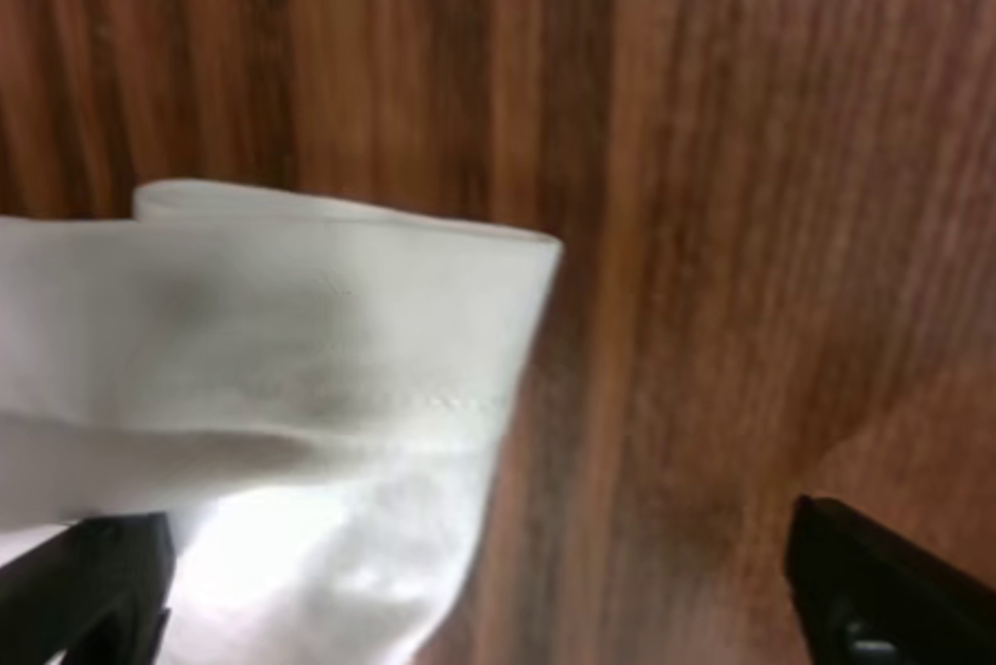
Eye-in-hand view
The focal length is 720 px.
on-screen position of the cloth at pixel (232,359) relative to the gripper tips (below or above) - Above.
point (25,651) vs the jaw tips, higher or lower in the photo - Lower.
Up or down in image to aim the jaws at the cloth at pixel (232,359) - Up.
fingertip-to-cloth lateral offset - 31 millimetres to the left.
